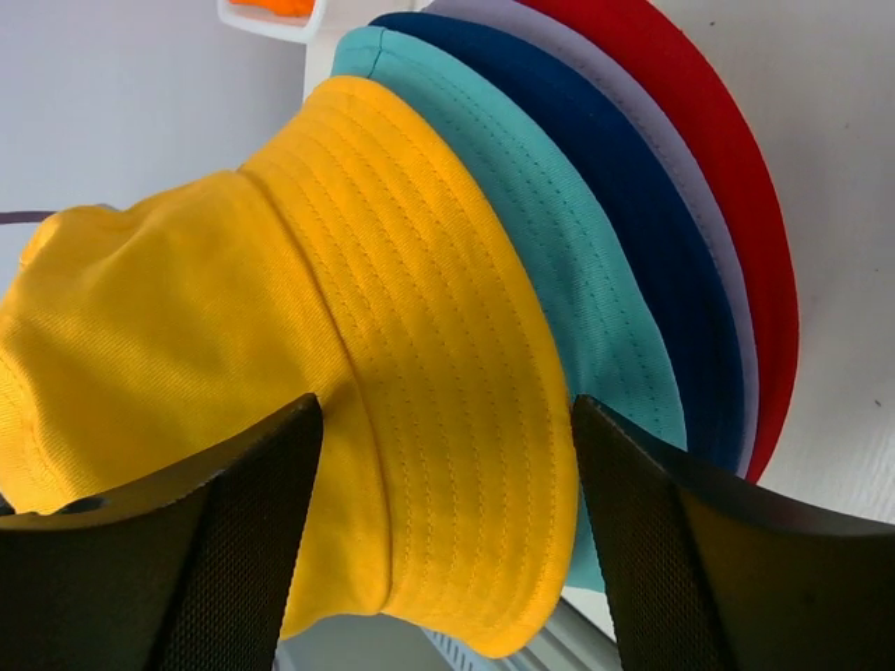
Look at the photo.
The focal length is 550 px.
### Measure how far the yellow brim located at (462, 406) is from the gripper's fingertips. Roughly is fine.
approx. 0.01 m

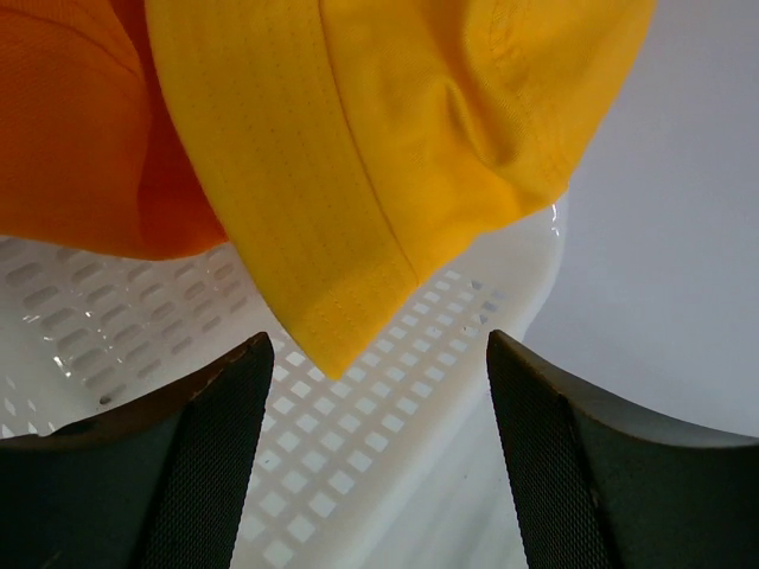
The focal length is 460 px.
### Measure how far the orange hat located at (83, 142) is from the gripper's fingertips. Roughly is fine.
approx. 0.09 m

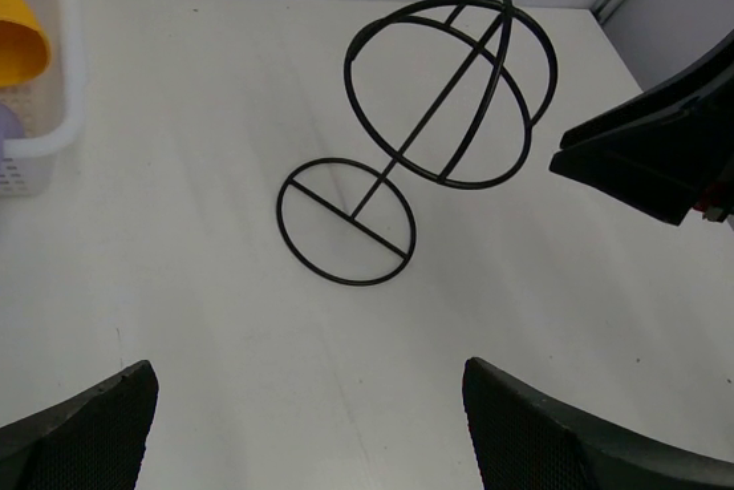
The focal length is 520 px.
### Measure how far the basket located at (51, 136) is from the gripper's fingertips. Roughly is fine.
approx. 0.28 m

